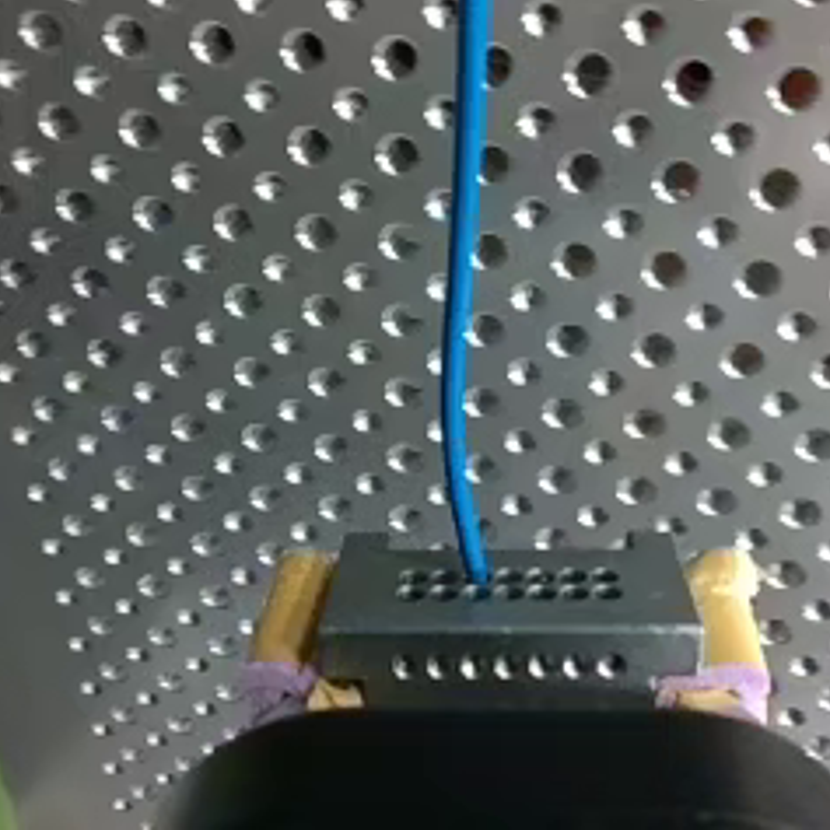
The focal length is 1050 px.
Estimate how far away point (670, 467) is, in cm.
25.9
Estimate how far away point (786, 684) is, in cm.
28.8
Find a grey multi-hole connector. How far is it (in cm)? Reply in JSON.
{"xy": [562, 635], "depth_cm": 11.2}
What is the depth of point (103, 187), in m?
0.247
